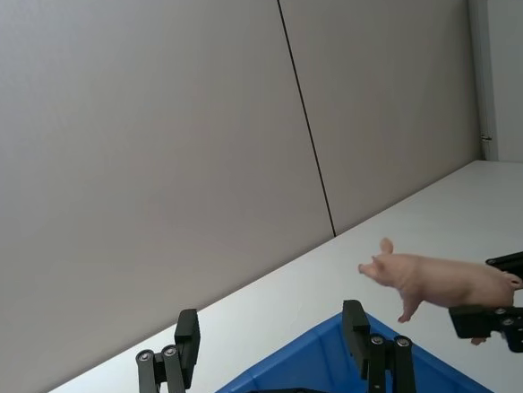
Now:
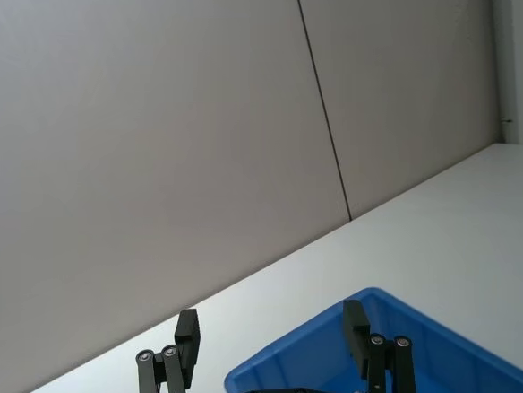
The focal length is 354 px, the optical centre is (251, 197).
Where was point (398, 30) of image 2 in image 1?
[382, 50]
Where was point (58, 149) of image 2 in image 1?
[37, 165]
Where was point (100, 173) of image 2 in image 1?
[81, 189]
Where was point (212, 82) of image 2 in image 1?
[197, 99]
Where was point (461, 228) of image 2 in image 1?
[443, 245]
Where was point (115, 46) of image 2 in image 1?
[98, 61]
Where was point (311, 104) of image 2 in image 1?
[296, 121]
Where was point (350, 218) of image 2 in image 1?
[334, 234]
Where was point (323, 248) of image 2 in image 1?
[308, 264]
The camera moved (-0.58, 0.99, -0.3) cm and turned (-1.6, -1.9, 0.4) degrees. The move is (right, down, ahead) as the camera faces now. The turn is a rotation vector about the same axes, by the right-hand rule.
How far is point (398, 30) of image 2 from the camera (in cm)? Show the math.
In image 1: (382, 50)
Lens distortion: small
Corrected for the turn = (382, 50) rotated by (1.6, 1.9, -0.4) degrees = (396, 35)
Parallax in y = 35 - 30 = 5 px, too small to triangulate
Depth ≈ 61.5 cm
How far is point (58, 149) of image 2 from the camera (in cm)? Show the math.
In image 1: (37, 165)
Lens distortion: small
Corrected for the turn = (37, 165) rotated by (1.6, 1.9, -0.4) degrees = (52, 157)
Parallax in y = 157 - 149 = 8 px, too small to triangulate
Depth ≈ 43.9 cm
